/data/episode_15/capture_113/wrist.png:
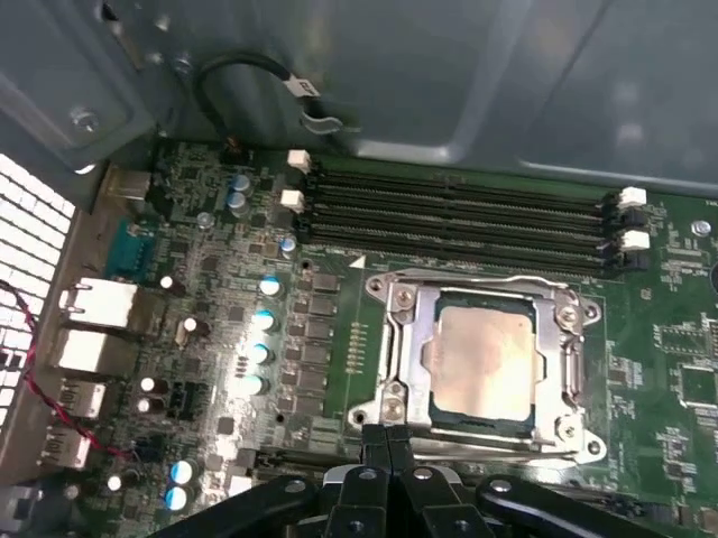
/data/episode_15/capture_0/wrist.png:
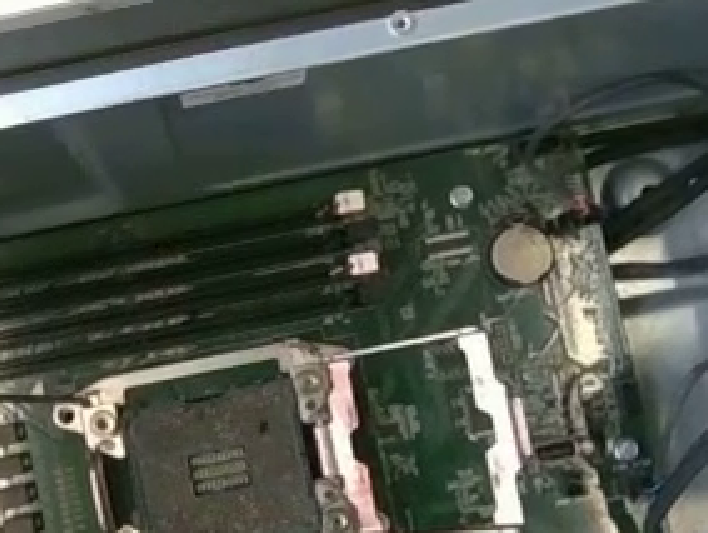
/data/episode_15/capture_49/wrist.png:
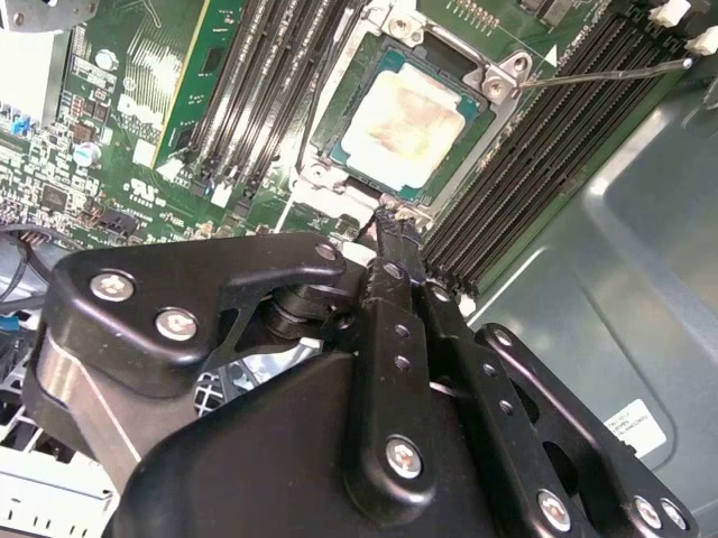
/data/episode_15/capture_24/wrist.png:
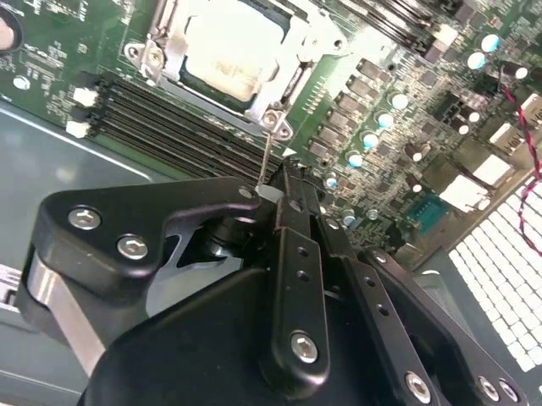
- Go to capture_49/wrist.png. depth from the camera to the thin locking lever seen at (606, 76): 7 inches
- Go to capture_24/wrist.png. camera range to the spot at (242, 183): 5 inches
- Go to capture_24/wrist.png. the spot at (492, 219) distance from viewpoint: 7 inches
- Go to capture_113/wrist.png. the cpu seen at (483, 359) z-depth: 7 inches
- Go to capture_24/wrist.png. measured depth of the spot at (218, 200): 4 inches
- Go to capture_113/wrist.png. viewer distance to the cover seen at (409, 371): 7 inches
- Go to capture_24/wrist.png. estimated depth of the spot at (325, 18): 7 inches
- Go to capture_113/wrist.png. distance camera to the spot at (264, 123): 8 inches
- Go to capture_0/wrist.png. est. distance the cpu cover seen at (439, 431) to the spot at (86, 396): 5 inches
